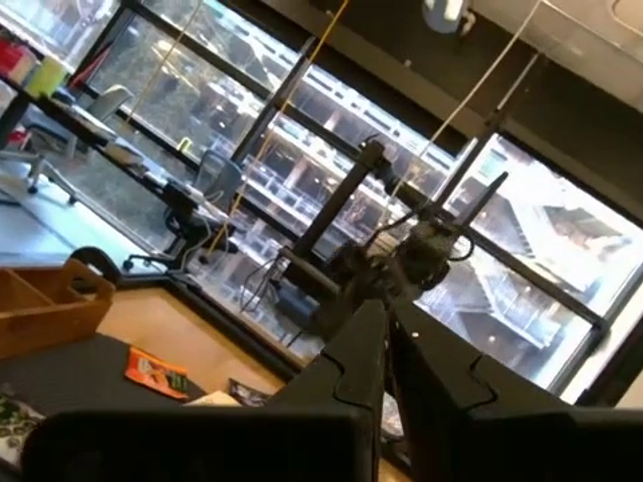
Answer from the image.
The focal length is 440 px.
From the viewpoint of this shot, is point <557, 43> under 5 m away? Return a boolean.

true

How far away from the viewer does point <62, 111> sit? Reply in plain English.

It's 2.1 m away.

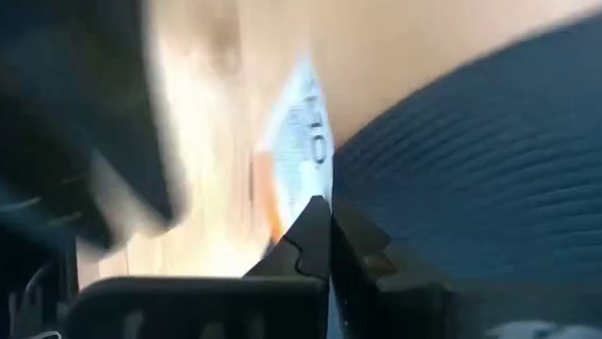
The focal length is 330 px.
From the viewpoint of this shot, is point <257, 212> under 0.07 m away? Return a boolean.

false

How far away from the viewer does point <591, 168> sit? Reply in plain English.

It's 0.1 m away.

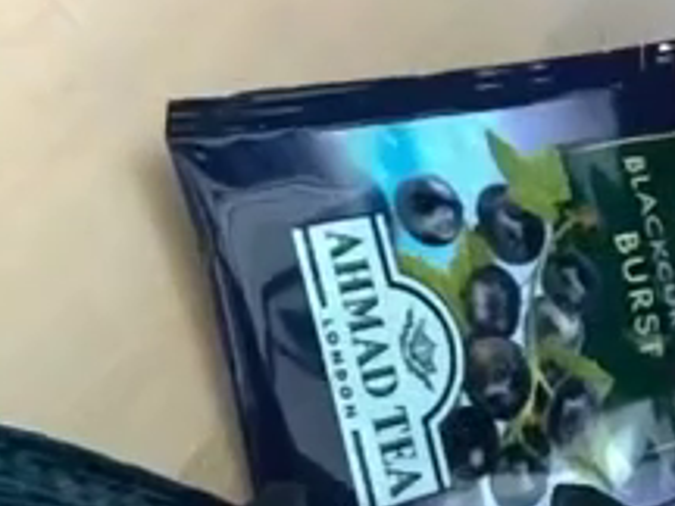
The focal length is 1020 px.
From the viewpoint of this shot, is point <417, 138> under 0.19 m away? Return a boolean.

true

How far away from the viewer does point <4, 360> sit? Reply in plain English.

It's 0.1 m away.

